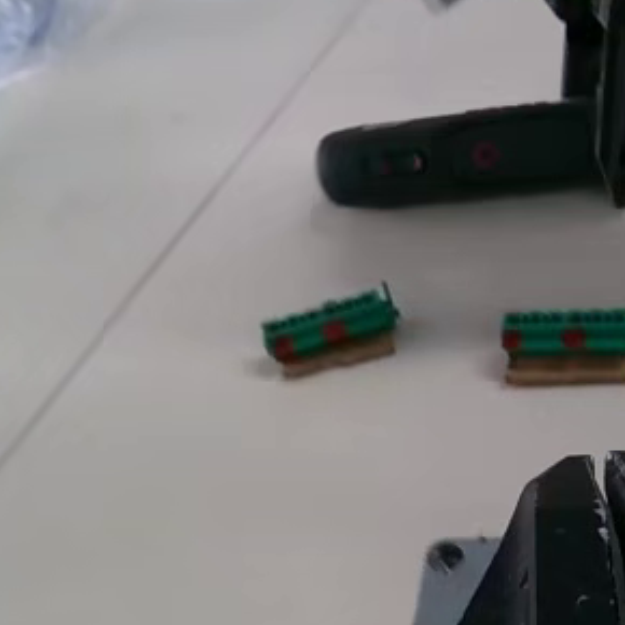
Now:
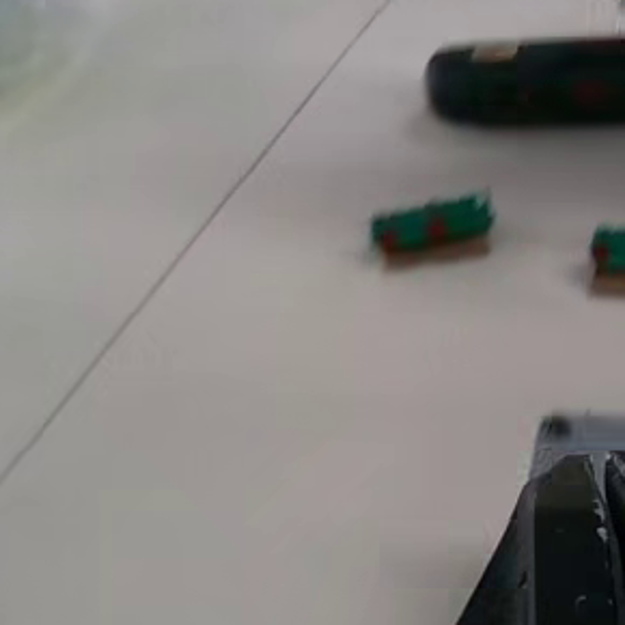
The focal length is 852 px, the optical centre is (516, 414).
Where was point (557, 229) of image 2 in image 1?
[463, 319]
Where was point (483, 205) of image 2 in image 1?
[385, 300]
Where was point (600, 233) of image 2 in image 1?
[509, 319]
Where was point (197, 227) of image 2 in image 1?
[81, 352]
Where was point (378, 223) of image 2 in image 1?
[271, 329]
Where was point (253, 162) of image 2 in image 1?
[143, 277]
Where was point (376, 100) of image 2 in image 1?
[272, 202]
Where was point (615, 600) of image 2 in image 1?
on the gripper
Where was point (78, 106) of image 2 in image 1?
out of view
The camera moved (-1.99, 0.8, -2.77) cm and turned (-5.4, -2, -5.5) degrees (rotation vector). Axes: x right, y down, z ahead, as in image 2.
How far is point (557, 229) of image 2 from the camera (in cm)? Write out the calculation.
Match in image 1: (463, 319)
Lens distortion: small
With the camera's turn undone = (463, 319) rotated by (5.4, 2, 5.5) degrees = (506, 234)
Shift in x = 506 − 557 = -51 px
Pixels from centre = 506 − 516 = -10 px
Depth = (focal length × move right − pixels from centre × move ahead) / shift = (852 × (-1.99) − (-10) × (-2.77)) / (-51) = (-1695.48 − 27.7) / (-51) = -1723.18 / (-51) = 33.8 cm
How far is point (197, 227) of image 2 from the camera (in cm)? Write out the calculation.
Match in image 1: (81, 352)
Lens distortion: small
With the camera's turn undone = (81, 352) rotated by (5.4, 2, 5.5) degrees = (124, 232)
Shift in x = 124 − 197 = -73 px
Pixels from centre = 124 − 516 = -392 px
Depth = (focal length × move right − pixels from centre × move ahead) / shift = (852 × (-1.99) − (-392) × (-2.77)) / (-73) = (-1695.48 − 1085.84) / (-73) = -2781.32 / (-73) = 38.1 cm
